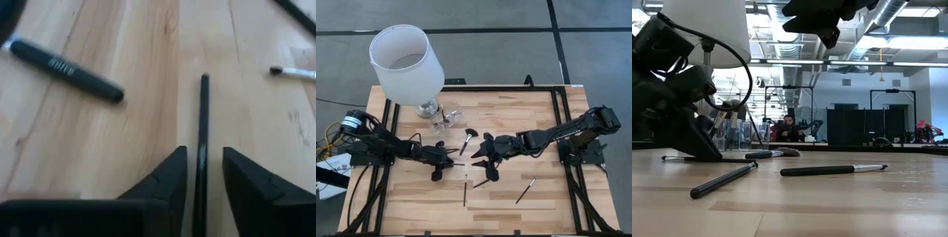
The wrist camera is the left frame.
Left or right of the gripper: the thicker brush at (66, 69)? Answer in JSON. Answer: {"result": "left"}
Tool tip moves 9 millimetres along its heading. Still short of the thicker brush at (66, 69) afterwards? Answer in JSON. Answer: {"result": true}
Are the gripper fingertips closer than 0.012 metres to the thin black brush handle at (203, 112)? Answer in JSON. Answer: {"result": false}
